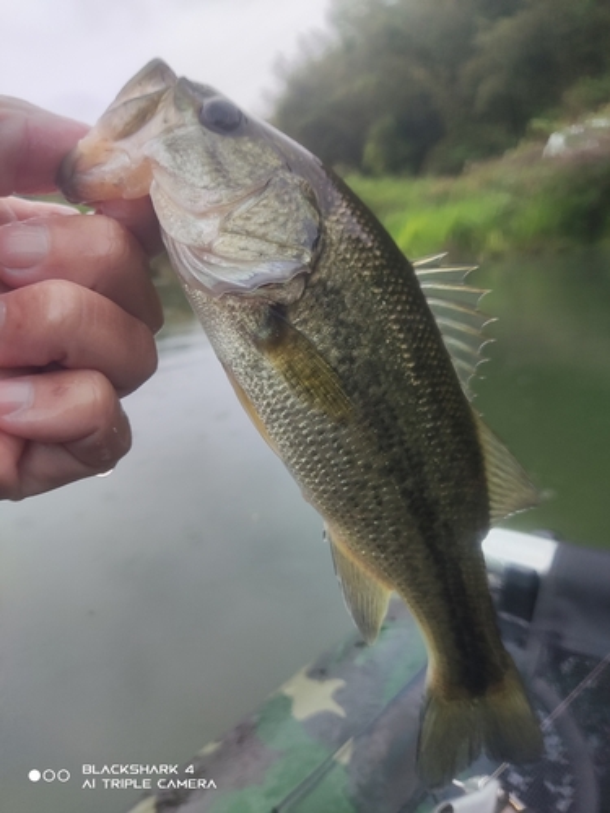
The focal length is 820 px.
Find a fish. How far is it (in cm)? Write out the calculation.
Location: (337, 382)
Edges: (156, 60), (537, 753)
Size in pixels = sqrt((537 - 156)^2 + (753 - 60)^2) = 791 px
Real size: about 19.5 cm
Depth = focal length * real size / size in pixels = 820 * 19.5 / 791 = 20.2 cm
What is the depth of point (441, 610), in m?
0.225
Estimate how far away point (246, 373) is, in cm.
19.9
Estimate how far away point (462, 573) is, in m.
0.223
